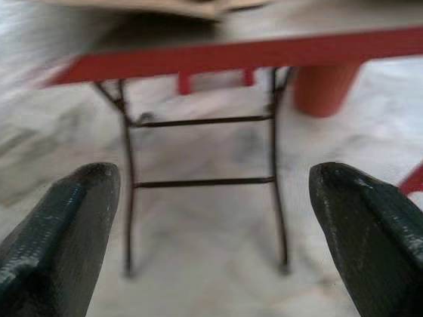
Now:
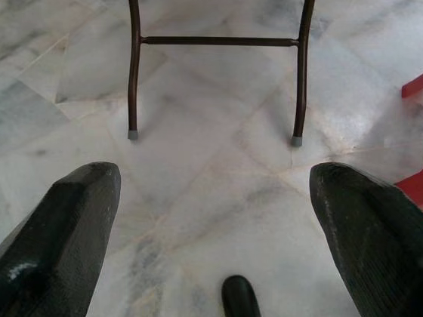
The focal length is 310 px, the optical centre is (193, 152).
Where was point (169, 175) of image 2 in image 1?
[166, 314]
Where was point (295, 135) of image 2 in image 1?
[284, 261]
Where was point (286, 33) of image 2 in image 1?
[260, 170]
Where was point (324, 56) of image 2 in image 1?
[298, 187]
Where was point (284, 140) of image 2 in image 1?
[274, 268]
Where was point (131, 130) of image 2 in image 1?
[129, 266]
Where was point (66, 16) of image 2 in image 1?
[71, 165]
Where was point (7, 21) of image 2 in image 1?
[20, 171]
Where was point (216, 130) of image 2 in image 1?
[209, 263]
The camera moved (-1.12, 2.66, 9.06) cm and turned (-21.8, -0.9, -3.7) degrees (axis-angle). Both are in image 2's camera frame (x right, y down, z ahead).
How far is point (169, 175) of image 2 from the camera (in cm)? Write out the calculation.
In image 1: (166, 314)
Lens distortion: small
With the camera's turn undone = (166, 314) rotated by (21.8, 0.9, 3.7) degrees = (168, 182)
Shift in y = 182 - 175 = 7 px, too small to triangulate
Depth by eye ≈ 75.3 cm
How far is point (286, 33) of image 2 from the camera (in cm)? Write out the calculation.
In image 1: (260, 170)
Lens distortion: small
With the camera's turn undone = (260, 170) rotated by (21.8, 0.9, 3.7) degrees = (271, 53)
Shift in y = 53 - 33 = 20 px
Pixels from centre = 53 - 152 = -99 px
Depth = (focal length × move down - pixels from centre × move ahead) / shift = (310 × 2.66 - (-99) × 9.06) / 20 = (824.6 - (-896.94)) / 20 = 1721.54 / 20 = 86.1 cm
